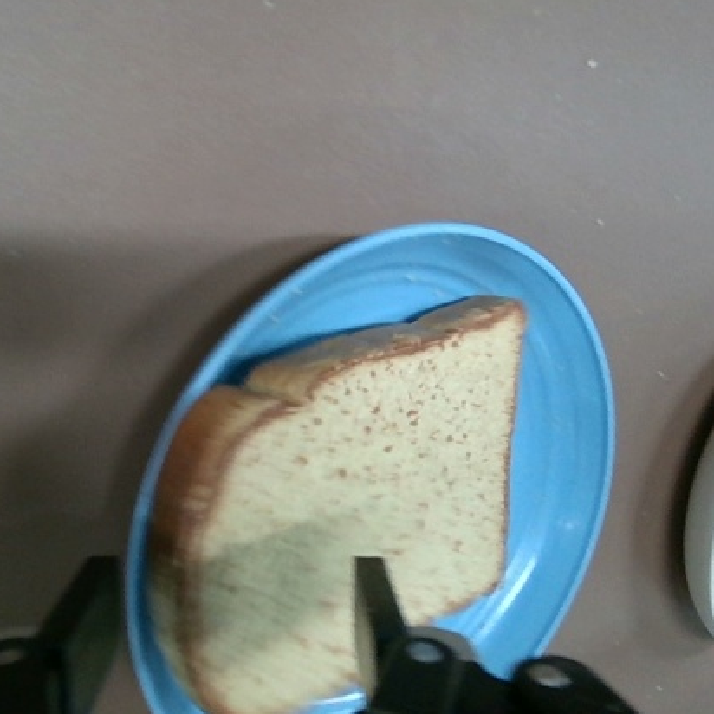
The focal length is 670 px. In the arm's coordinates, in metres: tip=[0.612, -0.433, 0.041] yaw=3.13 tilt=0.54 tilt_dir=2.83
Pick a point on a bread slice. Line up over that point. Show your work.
Bread slice: at (363, 444)
Where the gripper would land: (210, 558)
Gap right in the image ≈ 0.049 m
Gap up in the image ≈ 0.023 m
Image right, in the arm's axes = (cos(yaw), sin(yaw)) = (cos(3.13), sin(3.13)) = (-1.000, 0.012)
Image up, in the arm's axes = (-sin(yaw), cos(yaw)) = (-0.012, -1.000)
Move = gap right × image right + gap up × image up = 0.049 × (-1.000, 0.012) + 0.023 × (-0.012, -1.000) = (-0.049, -0.022) m
Target = tip + move = (0.612, -0.433) + (-0.049, -0.022) = (0.563, -0.455) m
Distance to move = √((-0.049)² + (-0.022)²) = 0.054 m
Lined up to begin with (within 0.02 m)? 0.054 ≥ 0.02, so no
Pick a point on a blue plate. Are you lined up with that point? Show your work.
Blue plate: at (385, 276)
Where the gripper would land: (210, 558)
Gap right in the image ≈ 0.073 m
Gap up in the image ≈ 0.066 m
Image right, in the arm's axes = (cos(yaw), sin(yaw)) = (cos(3.13), sin(3.13)) = (-1.000, 0.012)
Image up, in the arm's axes = (-sin(yaw), cos(yaw)) = (-0.012, -1.000)
Move = gap right × image right + gap up × image up = 0.073 × (-1.000, 0.012) + 0.066 × (-0.012, -1.000) = (-0.074, -0.065) m
Target = tip + move = (0.612, -0.433) + (-0.074, -0.065) = (0.538, -0.498) m
Distance to move = √((-0.074)² + (-0.065)²) = 0.098 m
Lined up (within 0.02 m)? 0.098 ≥ 0.02, so no
